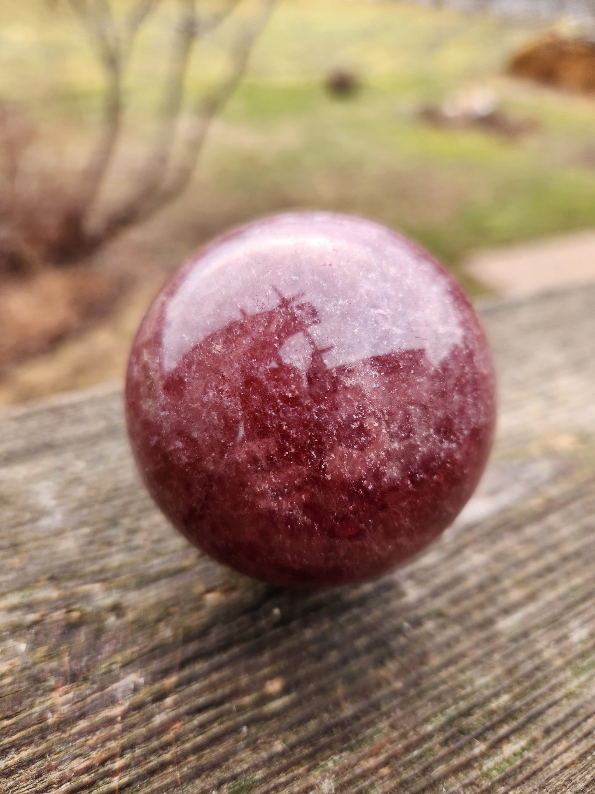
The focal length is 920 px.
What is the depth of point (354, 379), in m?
0.147
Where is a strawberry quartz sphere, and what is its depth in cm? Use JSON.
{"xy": [310, 399], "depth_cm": 14.7}
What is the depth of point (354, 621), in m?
0.161
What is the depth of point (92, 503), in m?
0.171
